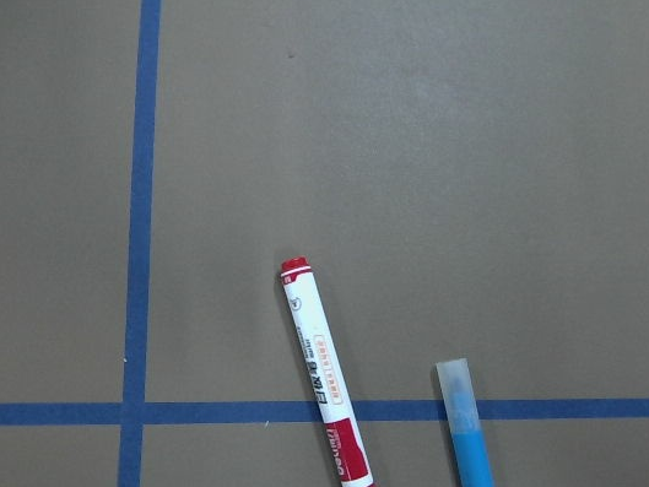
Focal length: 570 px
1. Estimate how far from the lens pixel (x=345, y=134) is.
Approx. 30.7 centimetres.
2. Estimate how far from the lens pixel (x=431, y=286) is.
Approx. 29.8 centimetres.
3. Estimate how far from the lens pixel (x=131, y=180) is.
Approx. 28.7 centimetres.
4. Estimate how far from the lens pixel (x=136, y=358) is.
Approx. 27.1 centimetres.
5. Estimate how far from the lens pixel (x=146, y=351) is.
Approx. 27.2 centimetres.
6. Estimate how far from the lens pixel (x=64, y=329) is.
Approx. 26.9 centimetres.
